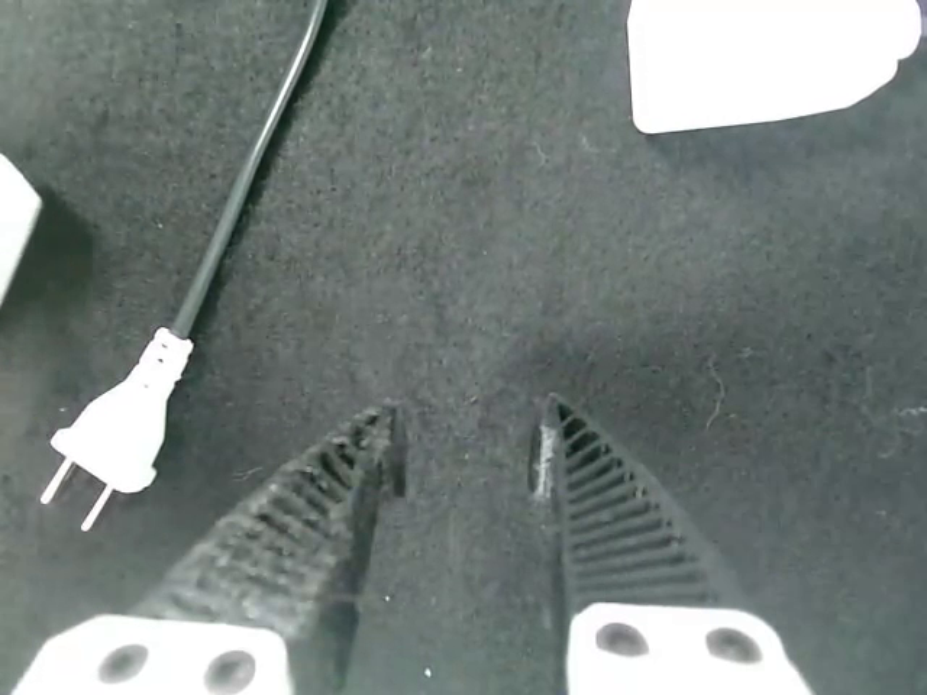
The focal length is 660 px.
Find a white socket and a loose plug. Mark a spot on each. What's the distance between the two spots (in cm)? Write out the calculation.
White socket: pixel (755, 58), depth: about 14.1 cm
Loose plug: pixel (122, 435), depth: about 15.9 cm
Offset across the image: about 16.6 cm
Depth offset = 15.9 - 14.1 = 1.8 cm
Distance = sqrt(offset across the image^2 + depth offset^2) = sqrt(16.6^2 + 1.8^2) = 16.7 cm
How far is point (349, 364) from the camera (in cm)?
16.1
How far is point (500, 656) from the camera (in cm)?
16.1
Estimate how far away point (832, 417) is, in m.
0.149
